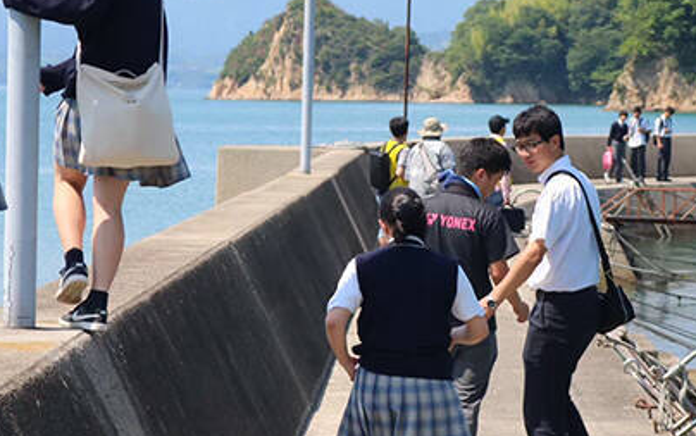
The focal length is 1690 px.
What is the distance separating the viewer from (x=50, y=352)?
548 centimetres

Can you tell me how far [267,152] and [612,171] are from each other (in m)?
14.2

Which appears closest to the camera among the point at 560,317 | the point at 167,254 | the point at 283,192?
the point at 560,317

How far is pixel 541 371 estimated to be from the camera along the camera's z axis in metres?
7.50

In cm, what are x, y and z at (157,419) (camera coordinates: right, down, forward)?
(-70, 74, 620)

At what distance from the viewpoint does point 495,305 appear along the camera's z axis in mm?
7194

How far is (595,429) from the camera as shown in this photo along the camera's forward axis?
10483mm

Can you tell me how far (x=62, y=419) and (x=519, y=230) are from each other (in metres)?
4.70

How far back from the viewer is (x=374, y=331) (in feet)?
19.7

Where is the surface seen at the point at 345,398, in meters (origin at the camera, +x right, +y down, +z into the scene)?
(-0.02, 1.22, 11.43)

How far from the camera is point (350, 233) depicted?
62.5 ft

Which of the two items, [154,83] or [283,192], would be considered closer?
[154,83]

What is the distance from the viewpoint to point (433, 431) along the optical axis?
5974 millimetres

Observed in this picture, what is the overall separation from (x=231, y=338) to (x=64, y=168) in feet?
7.60

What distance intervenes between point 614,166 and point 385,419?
110ft

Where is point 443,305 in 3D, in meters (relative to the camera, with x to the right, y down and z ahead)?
(0.34, 0.31, 5.99)

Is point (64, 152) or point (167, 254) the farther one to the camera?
point (167, 254)

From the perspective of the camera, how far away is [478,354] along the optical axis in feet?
27.1

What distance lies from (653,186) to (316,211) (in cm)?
2149

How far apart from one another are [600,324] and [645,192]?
93.7 ft

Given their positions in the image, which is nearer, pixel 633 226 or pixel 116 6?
pixel 116 6

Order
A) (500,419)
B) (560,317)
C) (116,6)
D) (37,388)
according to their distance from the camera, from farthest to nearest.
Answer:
(500,419) > (560,317) > (116,6) > (37,388)

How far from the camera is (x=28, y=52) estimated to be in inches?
236
